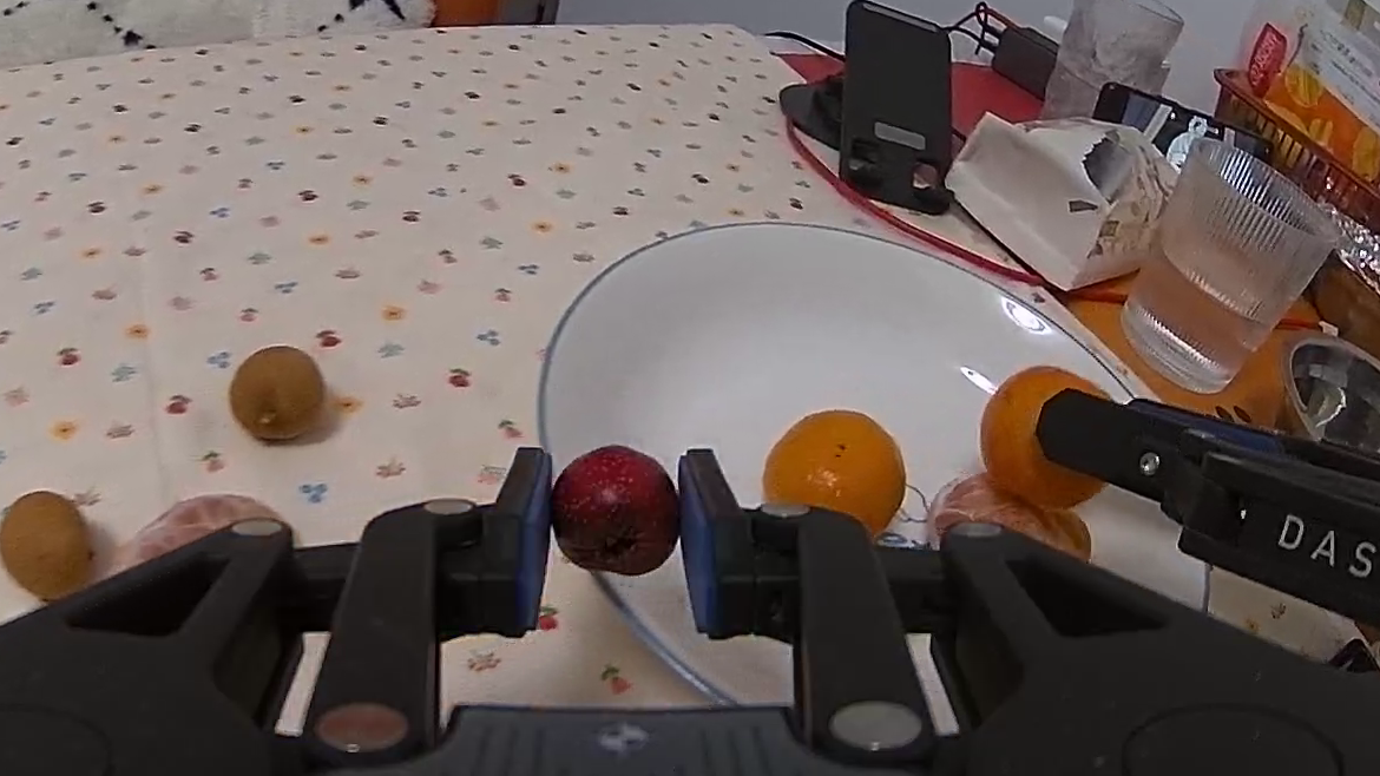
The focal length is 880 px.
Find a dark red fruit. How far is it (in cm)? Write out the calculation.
Pixel: (616, 510)
Edge pixels: (615, 446), (615, 573)
Span in pixels = 573 - 446 = 127 px
Actual span ≈ 2.1 cm
Depth = focal length · actual span / span in pixels = 880 · 2.1 / 127 = 14.6 cm
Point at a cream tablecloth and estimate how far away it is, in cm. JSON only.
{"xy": [40, 206], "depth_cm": 29.8}
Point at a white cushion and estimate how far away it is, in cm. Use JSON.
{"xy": [170, 12], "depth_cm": 61.5}
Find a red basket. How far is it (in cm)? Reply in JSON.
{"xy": [1335, 148], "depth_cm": 55.0}
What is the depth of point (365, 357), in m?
0.273
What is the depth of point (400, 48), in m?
0.470
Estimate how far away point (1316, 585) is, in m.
0.111
